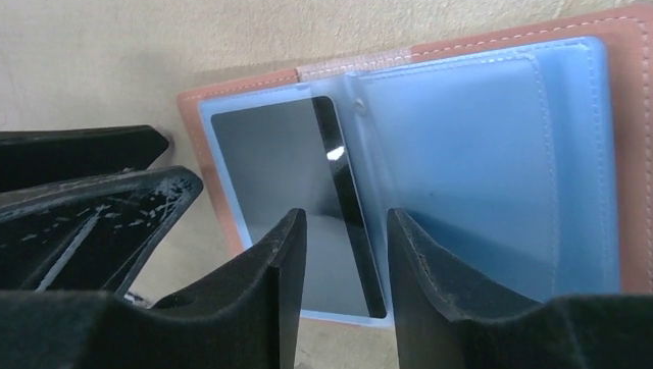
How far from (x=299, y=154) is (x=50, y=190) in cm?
7.9

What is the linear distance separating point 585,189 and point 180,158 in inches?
6.79

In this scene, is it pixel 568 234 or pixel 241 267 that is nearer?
pixel 241 267

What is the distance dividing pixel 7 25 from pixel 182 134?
0.148m

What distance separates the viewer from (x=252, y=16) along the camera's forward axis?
0.511ft

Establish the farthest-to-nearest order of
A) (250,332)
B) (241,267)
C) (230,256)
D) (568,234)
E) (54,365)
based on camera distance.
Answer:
(230,256) > (568,234) > (241,267) > (250,332) > (54,365)

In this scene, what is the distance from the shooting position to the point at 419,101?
12.7cm

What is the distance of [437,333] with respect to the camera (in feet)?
0.209

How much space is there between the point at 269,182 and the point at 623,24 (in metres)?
0.123

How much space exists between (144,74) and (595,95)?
0.183 metres

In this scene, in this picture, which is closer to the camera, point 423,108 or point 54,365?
point 54,365

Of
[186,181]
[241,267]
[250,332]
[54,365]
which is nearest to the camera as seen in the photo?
[54,365]

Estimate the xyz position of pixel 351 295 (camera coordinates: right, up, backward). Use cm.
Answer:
(1.0, -4.3, -17.2)

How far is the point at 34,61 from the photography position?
261mm

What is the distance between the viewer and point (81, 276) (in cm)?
15.5

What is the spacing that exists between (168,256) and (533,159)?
21.4 cm

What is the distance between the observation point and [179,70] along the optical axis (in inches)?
7.49

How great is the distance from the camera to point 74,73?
0.240 m

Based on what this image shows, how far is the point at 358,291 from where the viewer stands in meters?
0.170

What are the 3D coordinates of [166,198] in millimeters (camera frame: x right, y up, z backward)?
(-57, -5, -163)

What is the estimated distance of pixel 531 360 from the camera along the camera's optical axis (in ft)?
0.125

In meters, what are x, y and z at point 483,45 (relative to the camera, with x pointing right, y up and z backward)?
(0.042, 0.037, -0.114)

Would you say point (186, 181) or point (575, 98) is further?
point (186, 181)
